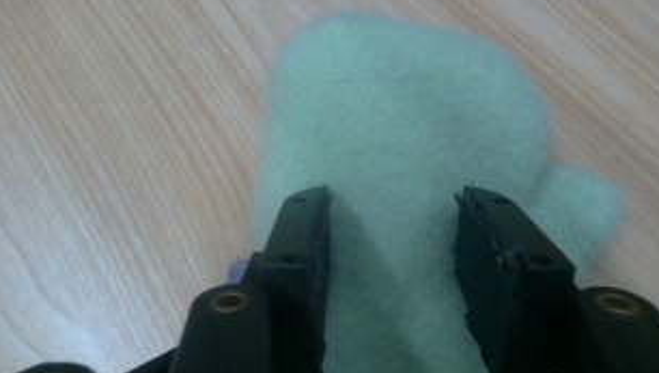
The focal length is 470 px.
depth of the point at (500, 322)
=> ~68 mm
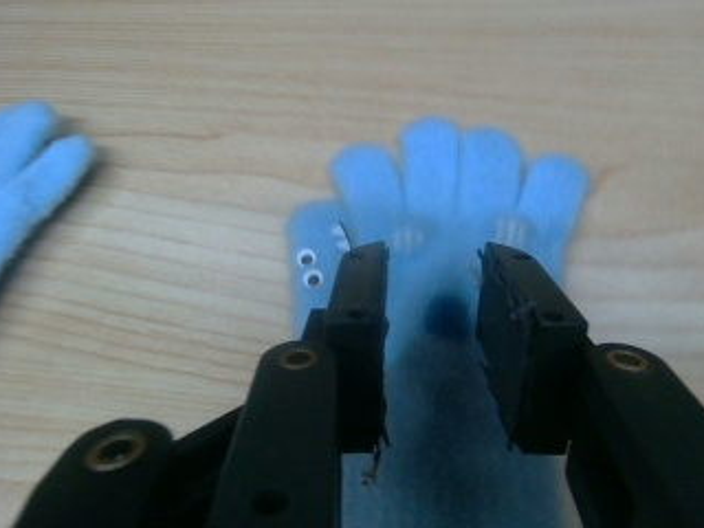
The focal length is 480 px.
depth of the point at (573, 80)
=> ~165 mm
